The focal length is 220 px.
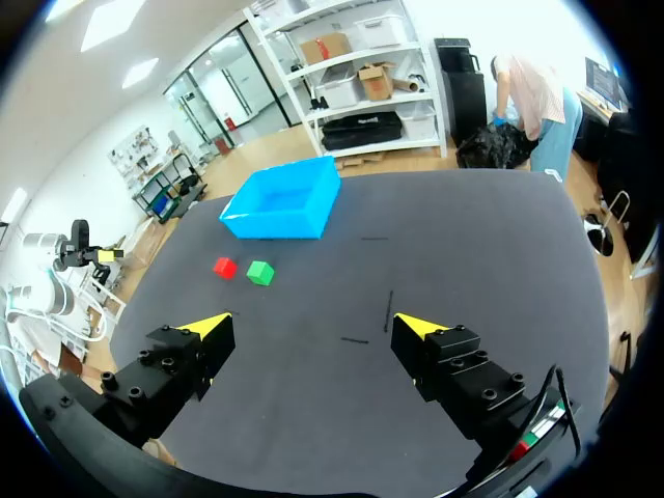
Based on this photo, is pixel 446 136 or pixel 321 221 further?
pixel 446 136

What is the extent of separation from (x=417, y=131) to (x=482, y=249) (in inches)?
62.69

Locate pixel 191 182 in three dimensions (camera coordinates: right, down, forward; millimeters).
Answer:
(-2199, -1023, 3190)

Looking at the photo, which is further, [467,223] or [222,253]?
[222,253]

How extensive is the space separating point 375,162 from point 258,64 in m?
2.705

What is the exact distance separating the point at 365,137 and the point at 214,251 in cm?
162.5

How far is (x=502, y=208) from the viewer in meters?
0.272

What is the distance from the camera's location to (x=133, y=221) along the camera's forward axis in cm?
314.1

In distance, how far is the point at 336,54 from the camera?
1.198m

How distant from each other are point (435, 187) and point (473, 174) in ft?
0.313

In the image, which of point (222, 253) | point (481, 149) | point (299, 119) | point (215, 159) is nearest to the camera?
point (222, 253)

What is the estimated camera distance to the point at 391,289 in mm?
277

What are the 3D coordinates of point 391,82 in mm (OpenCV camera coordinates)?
(560, -1257, 1328)

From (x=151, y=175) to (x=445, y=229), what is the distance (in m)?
5.091

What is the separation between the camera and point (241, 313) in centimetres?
34.9

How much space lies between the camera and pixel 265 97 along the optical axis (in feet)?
10.187

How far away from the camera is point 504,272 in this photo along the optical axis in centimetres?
21.5

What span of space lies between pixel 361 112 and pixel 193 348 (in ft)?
7.148

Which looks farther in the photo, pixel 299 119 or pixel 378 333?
pixel 299 119

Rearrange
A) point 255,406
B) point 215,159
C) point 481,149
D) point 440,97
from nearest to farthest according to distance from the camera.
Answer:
point 255,406
point 481,149
point 440,97
point 215,159

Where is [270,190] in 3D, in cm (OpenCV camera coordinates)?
(-12.8, -13.2, 54.3)

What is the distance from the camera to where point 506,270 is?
0.215 metres

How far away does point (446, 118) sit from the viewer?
150.0cm
